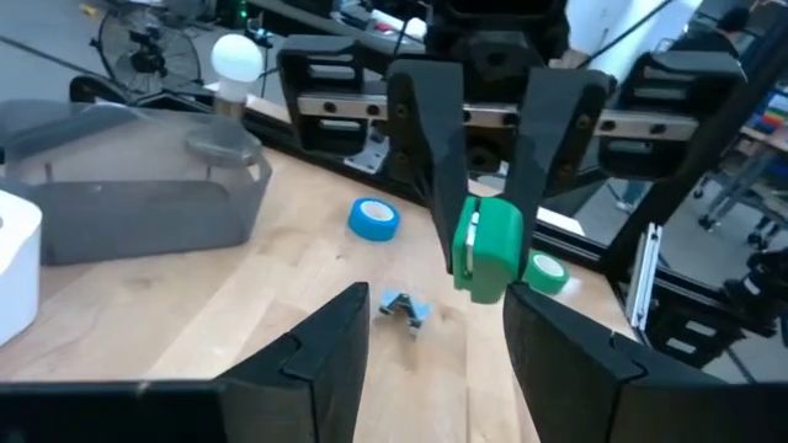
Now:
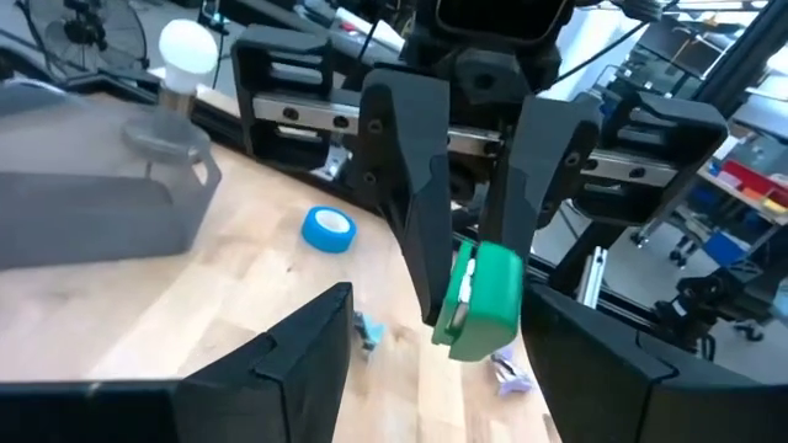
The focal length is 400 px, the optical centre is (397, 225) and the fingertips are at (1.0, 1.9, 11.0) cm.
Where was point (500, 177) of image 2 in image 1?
[514, 144]
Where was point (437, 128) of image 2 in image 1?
[453, 106]
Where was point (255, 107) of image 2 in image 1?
[299, 105]
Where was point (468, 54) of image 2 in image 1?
[477, 36]
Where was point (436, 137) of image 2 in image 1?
[452, 114]
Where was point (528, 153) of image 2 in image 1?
[536, 119]
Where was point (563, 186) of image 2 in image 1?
[578, 148]
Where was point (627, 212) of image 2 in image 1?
[654, 169]
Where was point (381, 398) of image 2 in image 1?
[430, 371]
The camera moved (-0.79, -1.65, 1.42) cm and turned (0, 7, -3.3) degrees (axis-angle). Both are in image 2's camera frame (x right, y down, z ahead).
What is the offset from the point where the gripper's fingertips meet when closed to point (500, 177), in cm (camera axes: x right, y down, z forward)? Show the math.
In image 1: (514, 144)
Lens distortion: small
Without the rotation = (514, 144) rotated by (0, -7, 3.3) degrees = (467, 152)
Parallax in x = 467 - 500 = -33 px
Pixels from centre = 467 - 397 = 70 px
Depth = (focal length * move right - pixels from centre * move ahead) / parallax = (400 * (-0.79) - 70 * 1.42) / (-33) = (-316 - 99.4) / (-33) = -415.4 / (-33) = 12.6 cm
Right of the camera = (x - centre x) * depth / focal length = (500 - 397) * 12.6 / 400 = 3.2 cm
Down from the camera = (y - centre y) * depth / focal length = (177 - 225) * 12.6 / 400 = -1.5 cm
Offset = (right, down, depth) - fingertips = (3.2, -1.5, 12.6) - (1.0, 1.9, 11.0) = (2.2, -3.4, 1.6) cm
If I closed now, would that point be between the fingertips? no
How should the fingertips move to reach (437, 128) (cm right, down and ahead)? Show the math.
In image 1: (453, 106)
Lens distortion: small
Without the rotation = (453, 106) rotated by (0, -7, 3.3) degrees = (410, 109)
Parallax in x = 410 - 437 = -27 px
Pixels from centre = 410 - 397 = 13 px
Depth = (focal length * move right - pixels from centre * move ahead) / parallax = (400 * (-0.79) - 13 * 1.42) / (-27) = (-316 - 18.46) / (-27) = -334.46 / (-27) = 12.4 cm
Right of the camera = (x - centre x) * depth / focal length = (437 - 397) * 12.4 / 400 = 1.2 cm
Down from the camera = (y - centre y) * depth / focal length = (128 - 225) * 12.4 / 400 = -3.0 cm
Offset = (right, down, depth) - fingertips = (1.2, -3.0, 12.4) - (1.0, 1.9, 11.0) = (0.2, -4.9, 1.4) cm
If I closed now, would that point be between the fingertips? no
